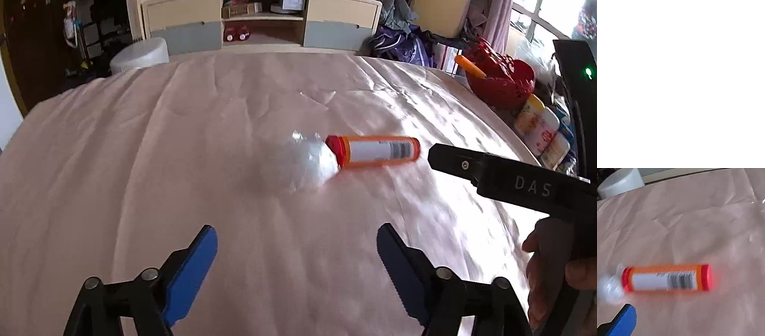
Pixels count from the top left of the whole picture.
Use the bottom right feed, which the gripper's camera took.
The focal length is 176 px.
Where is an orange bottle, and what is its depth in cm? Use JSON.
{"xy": [667, 278], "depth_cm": 16.9}
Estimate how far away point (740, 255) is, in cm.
19.8
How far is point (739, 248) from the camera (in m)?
0.205
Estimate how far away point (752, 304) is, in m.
0.158
